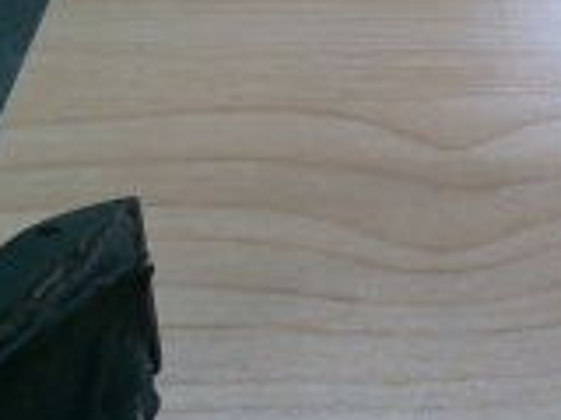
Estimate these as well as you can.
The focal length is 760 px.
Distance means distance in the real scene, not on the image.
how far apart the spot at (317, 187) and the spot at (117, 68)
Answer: Approx. 0.052 m
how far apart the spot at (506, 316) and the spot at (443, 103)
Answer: Approx. 0.050 m
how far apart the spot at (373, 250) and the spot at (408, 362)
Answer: Approx. 0.022 m
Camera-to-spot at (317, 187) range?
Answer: Approx. 0.138 m
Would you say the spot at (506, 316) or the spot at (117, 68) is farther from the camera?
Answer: The spot at (117, 68)
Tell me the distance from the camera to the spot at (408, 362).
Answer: Approx. 0.114 m
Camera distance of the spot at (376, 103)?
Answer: Approx. 0.150 m
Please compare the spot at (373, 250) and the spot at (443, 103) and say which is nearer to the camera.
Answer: The spot at (373, 250)
